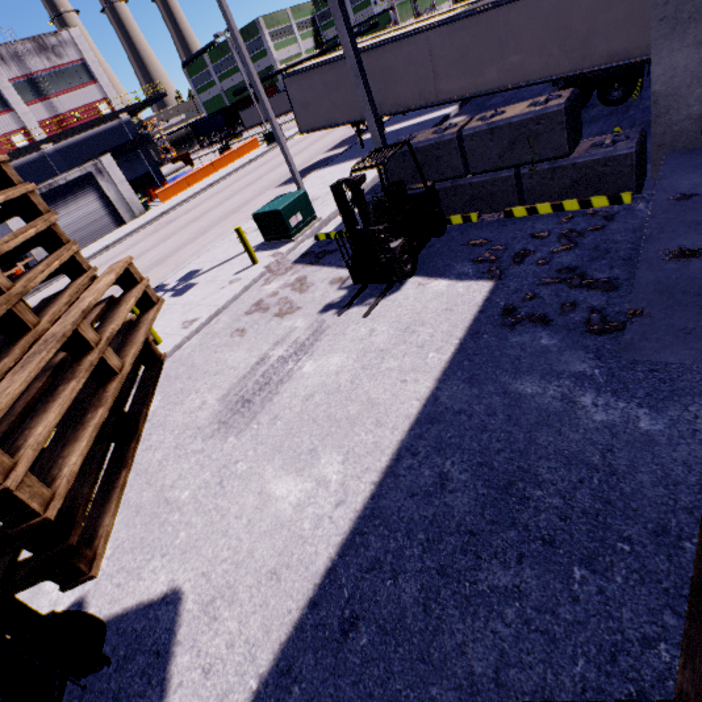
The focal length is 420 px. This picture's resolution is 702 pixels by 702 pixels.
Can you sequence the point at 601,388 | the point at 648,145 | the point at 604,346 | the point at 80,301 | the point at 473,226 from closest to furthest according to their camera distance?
the point at 80,301, the point at 601,388, the point at 604,346, the point at 473,226, the point at 648,145

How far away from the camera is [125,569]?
5.18m

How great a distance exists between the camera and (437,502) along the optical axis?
447 centimetres

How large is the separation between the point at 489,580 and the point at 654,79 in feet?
27.7

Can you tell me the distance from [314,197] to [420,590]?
14.7 metres

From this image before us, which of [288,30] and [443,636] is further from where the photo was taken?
[288,30]

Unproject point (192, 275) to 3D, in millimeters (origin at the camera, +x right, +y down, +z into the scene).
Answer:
(-5363, -2573, 13750)

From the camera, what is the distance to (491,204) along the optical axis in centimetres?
931

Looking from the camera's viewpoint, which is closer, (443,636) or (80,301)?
(80,301)

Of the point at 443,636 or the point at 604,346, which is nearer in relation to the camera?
the point at 443,636

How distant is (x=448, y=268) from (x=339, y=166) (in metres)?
13.0

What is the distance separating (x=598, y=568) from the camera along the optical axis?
3567mm

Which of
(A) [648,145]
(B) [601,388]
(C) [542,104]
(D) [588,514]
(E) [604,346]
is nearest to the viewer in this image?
(D) [588,514]

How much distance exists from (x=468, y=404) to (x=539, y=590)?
2185 millimetres

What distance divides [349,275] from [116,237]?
25.7m

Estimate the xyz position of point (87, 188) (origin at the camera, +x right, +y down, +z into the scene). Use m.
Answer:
(-19.77, -12.20, 29.73)

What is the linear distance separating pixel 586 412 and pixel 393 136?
18.6m

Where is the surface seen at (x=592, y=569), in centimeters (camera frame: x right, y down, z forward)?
(191, 173, 357)

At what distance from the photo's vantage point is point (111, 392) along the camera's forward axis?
7.05 ft

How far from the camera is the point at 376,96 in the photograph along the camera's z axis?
714 inches

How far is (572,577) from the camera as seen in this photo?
3.58 metres

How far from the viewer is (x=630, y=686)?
3.00 meters

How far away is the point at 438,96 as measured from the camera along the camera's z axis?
16.9 meters
